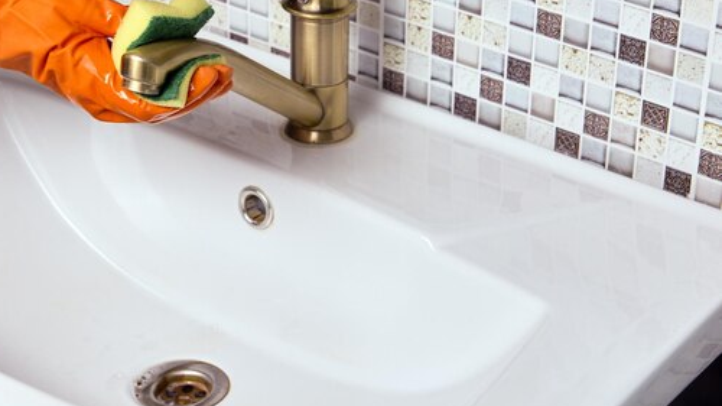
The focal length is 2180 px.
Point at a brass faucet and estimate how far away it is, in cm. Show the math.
Position in the image: (309, 46)
Endpoints: (133, 90), (347, 23)
Apparent span = √((347 - 133)² + (90 - 23)²) = 224 px
True span ≈ 16.5 cm
Depth = focal length · true span / apparent span = 2180 · 16.5 / 224 = 160.6 cm
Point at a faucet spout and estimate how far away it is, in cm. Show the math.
Position in the image: (244, 77)
Endpoints: (123, 55), (322, 104)
Apparent span = √((322 - 123)² + (104 - 55)²) = 205 px
True span ≈ 14.9 cm
Depth = focal length · true span / apparent span = 2180 · 14.9 / 205 = 158.4 cm
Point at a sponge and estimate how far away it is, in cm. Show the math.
Position in the image: (165, 29)
Endpoints: (162, 3), (172, 106)
Apparent span = √((172 - 162)² + (106 - 3)²) = 103 px
True span ≈ 7.1 cm
Depth = focal length · true span / apparent span = 2180 · 7.1 / 103 = 150.3 cm
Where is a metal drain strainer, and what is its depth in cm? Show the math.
Position in the image: (181, 387)
Endpoints: (135, 390), (228, 383)
Apparent span = √((228 - 135)² + (390 - 383)²) = 93 px
True span ≈ 6.8 cm
Depth = focal length · true span / apparent span = 2180 · 6.8 / 93 = 159.4 cm
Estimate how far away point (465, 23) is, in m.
1.623
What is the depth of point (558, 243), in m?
1.521
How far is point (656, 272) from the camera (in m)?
1.481
